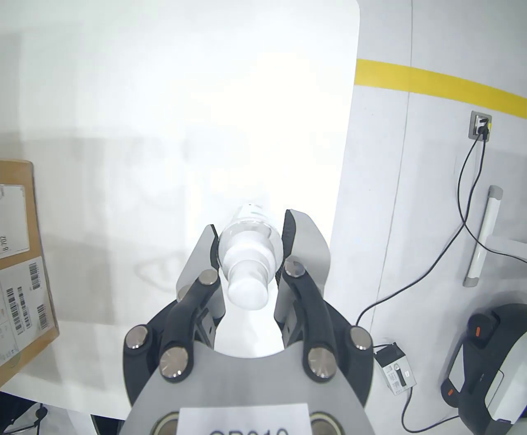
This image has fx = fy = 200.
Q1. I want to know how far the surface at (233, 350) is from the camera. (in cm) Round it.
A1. ~26 cm

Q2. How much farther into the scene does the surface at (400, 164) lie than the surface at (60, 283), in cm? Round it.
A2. ~52 cm

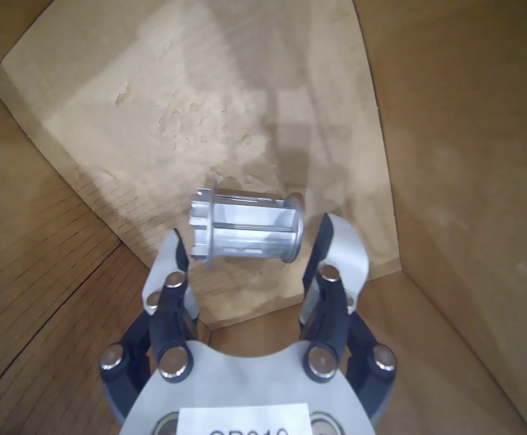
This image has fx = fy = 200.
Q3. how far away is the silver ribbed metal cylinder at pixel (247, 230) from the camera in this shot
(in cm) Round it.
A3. ~12 cm

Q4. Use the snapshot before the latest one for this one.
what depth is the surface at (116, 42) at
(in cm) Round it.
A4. ~18 cm

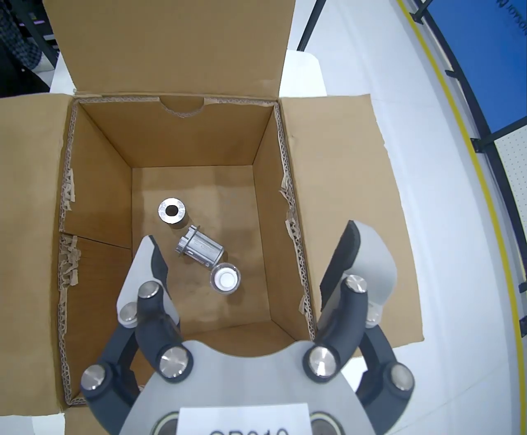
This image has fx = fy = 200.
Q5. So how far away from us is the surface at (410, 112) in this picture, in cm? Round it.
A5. ~148 cm

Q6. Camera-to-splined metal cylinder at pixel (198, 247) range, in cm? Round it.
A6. ~29 cm

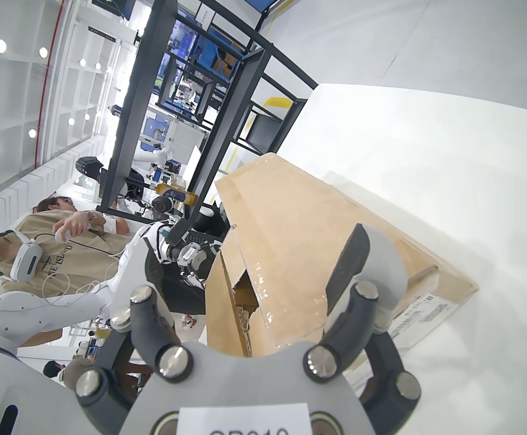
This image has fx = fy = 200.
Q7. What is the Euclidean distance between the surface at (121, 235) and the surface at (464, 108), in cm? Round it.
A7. ~118 cm

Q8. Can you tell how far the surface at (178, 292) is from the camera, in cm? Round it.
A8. ~92 cm

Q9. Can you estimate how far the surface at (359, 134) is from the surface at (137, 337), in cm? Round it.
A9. ~48 cm

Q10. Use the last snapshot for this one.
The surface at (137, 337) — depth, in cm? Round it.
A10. ~7 cm

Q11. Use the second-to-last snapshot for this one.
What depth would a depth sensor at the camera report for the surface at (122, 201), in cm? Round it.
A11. ~30 cm

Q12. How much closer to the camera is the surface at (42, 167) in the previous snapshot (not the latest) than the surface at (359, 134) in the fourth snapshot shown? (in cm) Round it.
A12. 23 cm

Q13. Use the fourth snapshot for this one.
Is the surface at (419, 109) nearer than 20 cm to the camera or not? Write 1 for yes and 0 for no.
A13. 0

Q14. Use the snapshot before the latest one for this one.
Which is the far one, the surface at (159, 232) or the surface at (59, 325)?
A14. The surface at (159, 232)

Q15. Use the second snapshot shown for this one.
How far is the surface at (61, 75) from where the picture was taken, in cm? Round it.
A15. ~11 cm

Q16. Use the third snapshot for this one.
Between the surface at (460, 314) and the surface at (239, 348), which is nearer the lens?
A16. The surface at (239, 348)

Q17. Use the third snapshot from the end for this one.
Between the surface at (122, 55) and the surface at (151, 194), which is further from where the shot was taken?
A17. The surface at (151, 194)

